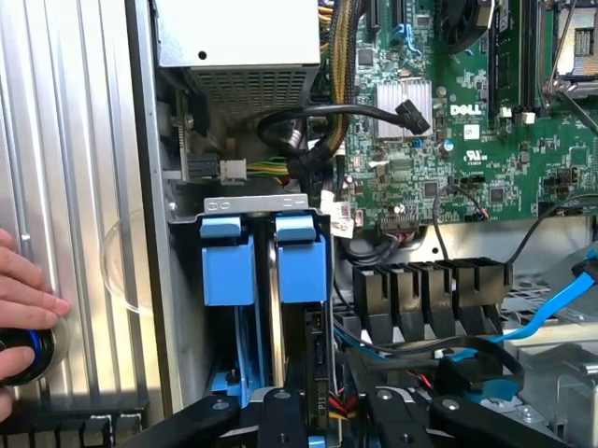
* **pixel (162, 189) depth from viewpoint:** 14cm
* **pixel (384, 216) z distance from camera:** 30cm
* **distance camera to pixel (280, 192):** 26cm
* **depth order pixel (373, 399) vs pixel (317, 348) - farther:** pixel (317, 348)
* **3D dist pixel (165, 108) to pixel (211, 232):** 6cm
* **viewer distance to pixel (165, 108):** 16cm
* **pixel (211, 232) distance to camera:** 15cm
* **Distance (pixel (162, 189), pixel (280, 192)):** 13cm
